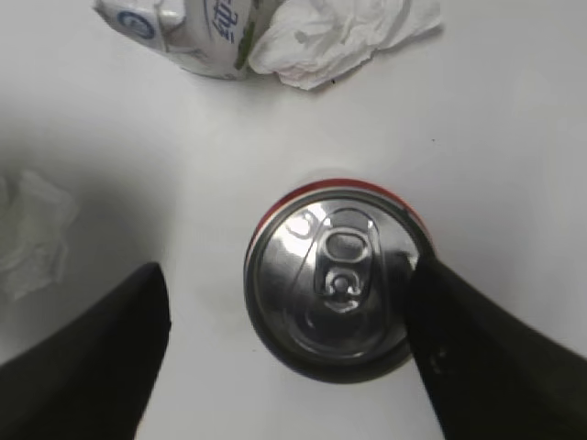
depth of the point at (35, 142): 27.3 cm.
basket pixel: Not in view.
the point at (464, 89) z distance from camera: 25.4 cm.
